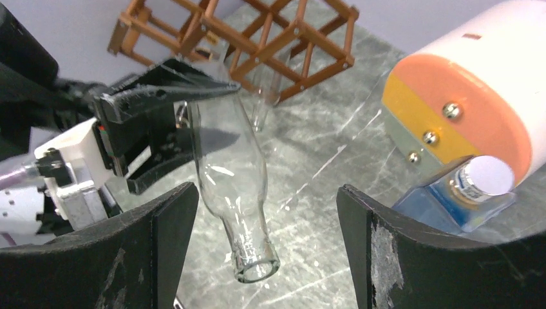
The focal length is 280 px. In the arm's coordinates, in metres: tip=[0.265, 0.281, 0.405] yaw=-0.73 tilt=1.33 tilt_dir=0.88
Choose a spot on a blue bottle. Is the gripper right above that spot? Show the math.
Blue bottle: pixel (463, 196)
Where the gripper would land: (304, 260)
Gap right in the image: about 0.149 m
Gap up in the image: about 0.024 m
Image right, in the arm's axes = (cos(yaw), sin(yaw)) = (cos(-0.73), sin(-0.73)) = (0.745, -0.667)
Image up, in the arm's axes = (-sin(yaw), cos(yaw)) = (0.667, 0.745)
Move = gap right * image right + gap up * image up = 0.149 * (0.745, -0.667) + 0.024 * (0.667, 0.745) = (0.127, -0.082) m
New position = tip + move = (0.265, 0.281) + (0.127, -0.082) = (0.392, 0.199) m
Length of the move = sqrt(0.127^2 + (-0.082)^2) = 0.151 m
Lined up (within 0.02 m)? 0.151 >= 0.02, so no
